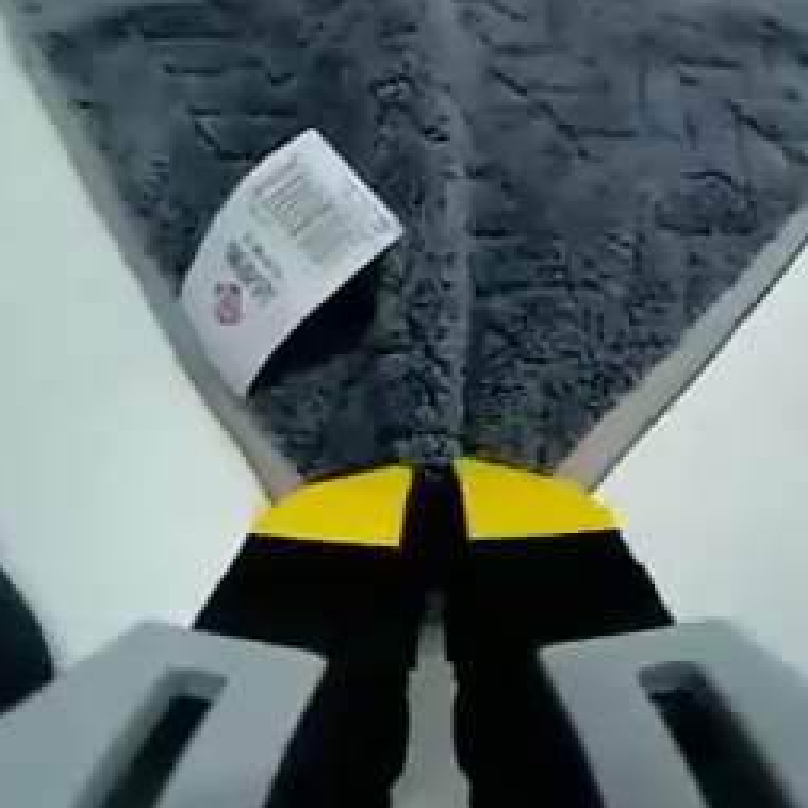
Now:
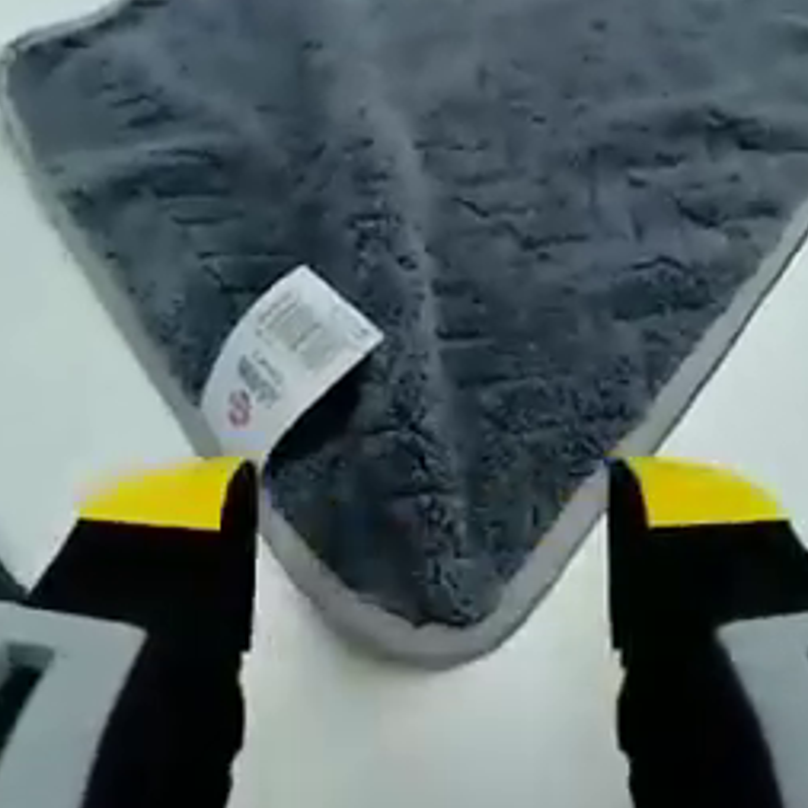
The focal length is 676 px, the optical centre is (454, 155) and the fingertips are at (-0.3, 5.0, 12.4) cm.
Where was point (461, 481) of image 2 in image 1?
[462, 418]
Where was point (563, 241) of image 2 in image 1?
[605, 135]
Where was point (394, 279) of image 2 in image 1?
[418, 156]
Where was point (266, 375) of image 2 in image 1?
[261, 266]
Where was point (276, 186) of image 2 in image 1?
[288, 35]
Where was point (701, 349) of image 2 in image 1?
[745, 279]
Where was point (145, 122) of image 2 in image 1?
out of view
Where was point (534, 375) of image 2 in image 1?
[559, 285]
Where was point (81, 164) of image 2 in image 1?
[63, 4]
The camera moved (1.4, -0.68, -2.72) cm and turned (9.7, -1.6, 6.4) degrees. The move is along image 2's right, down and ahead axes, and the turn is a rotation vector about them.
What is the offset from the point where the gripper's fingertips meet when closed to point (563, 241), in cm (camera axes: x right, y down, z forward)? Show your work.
Match in image 1: (605, 135)
Lens distortion: small
Without the rotation = (605, 135) rotated by (-9.7, 1.6, -6.4) degrees = (629, 232)
Disparity in x = 629 - 563 = 66 px
Pixels from centre = 629 - 454 = 175 px
Depth = (focal length * move right - pixels from centre * move ahead) / disparity = (676 * 1.4 - 175 * (-2.72)) / 66 = (946.4 - (-476)) / 66 = 1422.4 / 66 = 21.6 cm
Right of the camera = (x - centre x) * depth / focal length = (563 - 454) * 21.6 / 676 = 3.5 cm
Down from the camera = (y - centre y) * depth / focal length = (241 - 155) * 21.6 / 676 = 2.7 cm
From the fingertips = (right, down, depth) - fingertips = (3.5, 2.7, 21.6) - (-0.3, 5.0, 12.4) = (3.8, -2.3, 9.2) cm
Between the fingers? no
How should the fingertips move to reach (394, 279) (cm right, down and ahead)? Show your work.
Match in image 1: (418, 156)
Lens distortion: small
Without the rotation = (418, 156) rotated by (-9.7, 1.6, -6.4) degrees = (443, 274)
Disparity in x = 443 - 394 = 49 px
Pixels from centre = 443 - 454 = -11 px
Depth = (focal length * move right - pixels from centre * move ahead) / disparity = (676 * 1.4 - (-11) * (-2.72)) / 49 = (946.4 - 29.92) / 49 = 916.48 / 49 = 18.7 cm
Right of the camera = (x - centre x) * depth / focal length = (394 - 454) * 18.7 / 676 = -1.7 cm
Down from the camera = (y - centre y) * depth / focal length = (279 - 155) * 18.7 / 676 = 3.4 cm
From the fingertips = (right, down, depth) - fingertips = (-1.7, 3.4, 18.7) - (-0.3, 5.0, 12.4) = (-1.4, -1.6, 6.3) cm
Between the fingers? no
